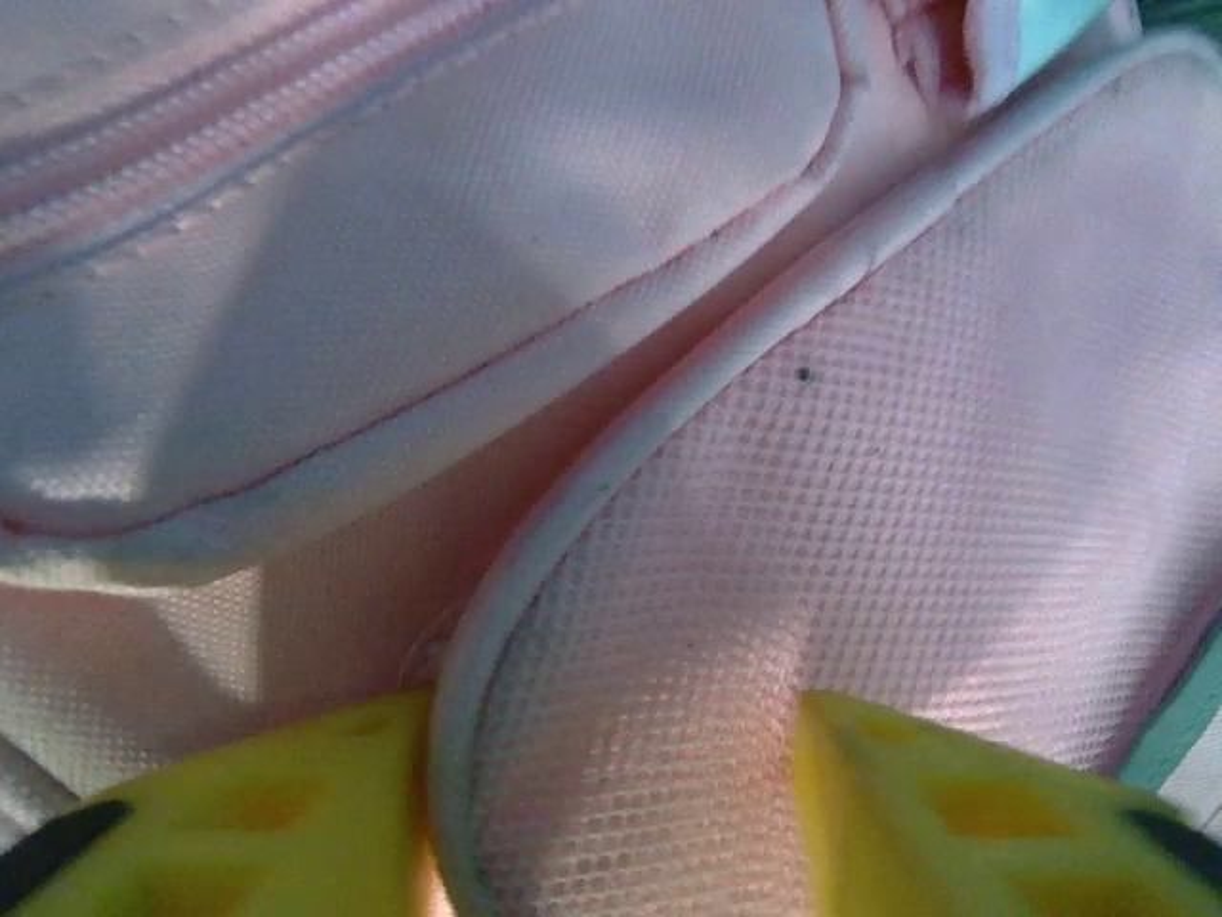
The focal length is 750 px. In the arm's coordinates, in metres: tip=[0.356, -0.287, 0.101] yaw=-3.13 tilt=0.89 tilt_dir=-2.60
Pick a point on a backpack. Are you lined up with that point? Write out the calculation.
Backpack: pixel (915, 476)
Going straight down, the gripper lands at: (621, 730)
Error right in the picture ≈ 0.026 m
Error up in the picture ≈ 0.032 m
Picture right, in the arm's axes = (cos(yaw), sin(yaw)) = (cos(-3.13), sin(-3.13)) = (-1.000, -0.012)
Picture up, in the arm's axes = (-sin(yaw), cos(yaw)) = (0.012, -1.000)
Move = error right × picture right + error up × picture up = 0.026 × (-1.000, -0.012) + 0.032 × (0.012, -1.000) = (-0.026, -0.032) m
Goal = tip + move = (0.356, -0.287) + (-0.026, -0.032) = (0.330, -0.319) m
Length of the move = √((-0.026)² + (-0.032)²) = 0.041 m
Lined up (within 0.02 m)? 0.041 ≥ 0.02, so no
